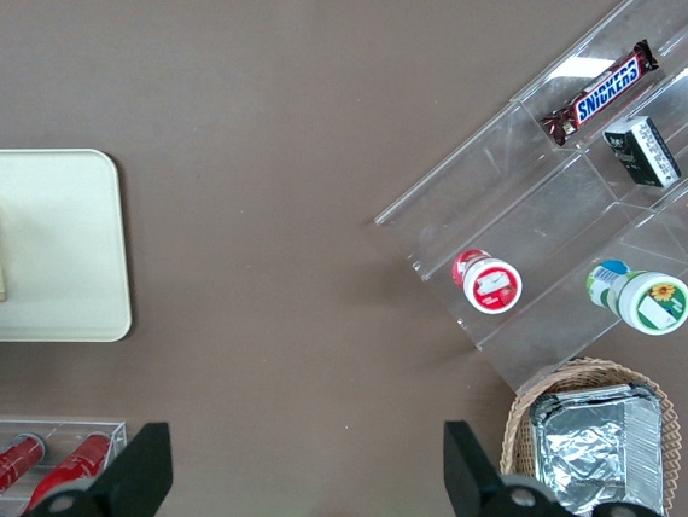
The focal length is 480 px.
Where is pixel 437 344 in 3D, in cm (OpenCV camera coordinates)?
(12.3, 11.4, 63.0)

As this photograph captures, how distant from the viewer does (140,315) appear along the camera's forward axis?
63.2 centimetres

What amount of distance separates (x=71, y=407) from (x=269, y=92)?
507mm

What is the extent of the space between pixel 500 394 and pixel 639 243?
255 millimetres

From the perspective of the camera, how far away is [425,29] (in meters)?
0.553

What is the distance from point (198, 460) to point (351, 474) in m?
0.217

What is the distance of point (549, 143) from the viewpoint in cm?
57.7

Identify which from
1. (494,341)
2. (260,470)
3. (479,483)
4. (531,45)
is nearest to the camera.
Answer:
(479,483)

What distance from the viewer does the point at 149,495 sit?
0.406 feet

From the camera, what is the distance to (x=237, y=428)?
662 millimetres

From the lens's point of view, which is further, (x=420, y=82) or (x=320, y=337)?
(x=320, y=337)

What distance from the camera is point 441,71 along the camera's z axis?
0.562m

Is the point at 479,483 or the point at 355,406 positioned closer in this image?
the point at 479,483

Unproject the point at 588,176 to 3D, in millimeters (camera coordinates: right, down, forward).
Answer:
(296, -99, 586)

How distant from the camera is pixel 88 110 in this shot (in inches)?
22.92

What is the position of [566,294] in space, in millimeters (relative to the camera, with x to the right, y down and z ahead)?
(270, 43, 585)

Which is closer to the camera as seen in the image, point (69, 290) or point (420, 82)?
point (420, 82)

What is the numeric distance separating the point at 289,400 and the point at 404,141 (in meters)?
0.373

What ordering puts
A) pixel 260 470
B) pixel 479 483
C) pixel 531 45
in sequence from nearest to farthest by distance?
pixel 479 483, pixel 531 45, pixel 260 470

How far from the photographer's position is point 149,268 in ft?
2.028

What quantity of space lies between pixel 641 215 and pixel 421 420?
14.78 inches

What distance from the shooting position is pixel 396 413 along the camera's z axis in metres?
0.651

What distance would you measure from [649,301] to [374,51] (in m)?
0.386
